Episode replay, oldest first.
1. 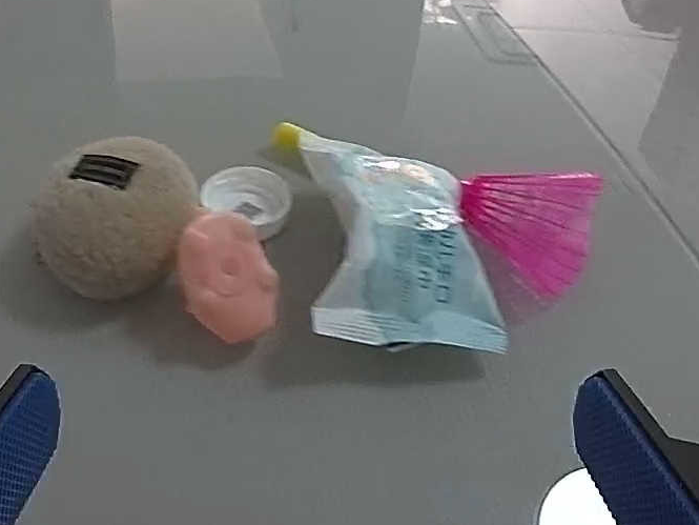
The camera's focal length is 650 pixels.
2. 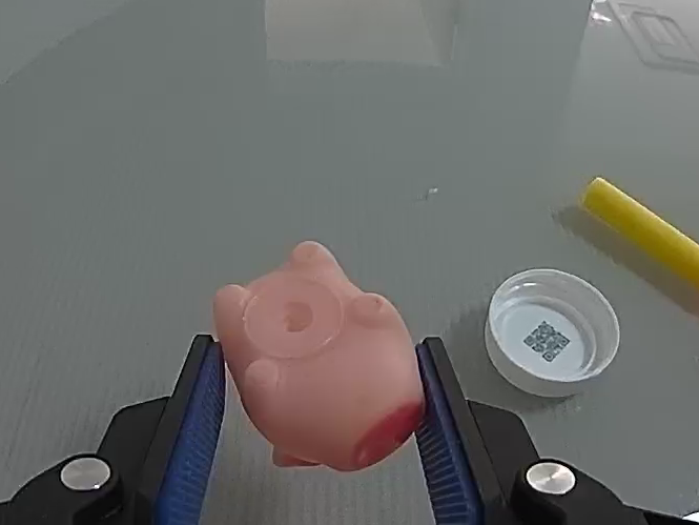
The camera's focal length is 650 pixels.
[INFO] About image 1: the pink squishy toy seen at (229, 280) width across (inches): 1.5
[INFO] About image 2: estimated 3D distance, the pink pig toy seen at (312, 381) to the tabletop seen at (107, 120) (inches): 7.8
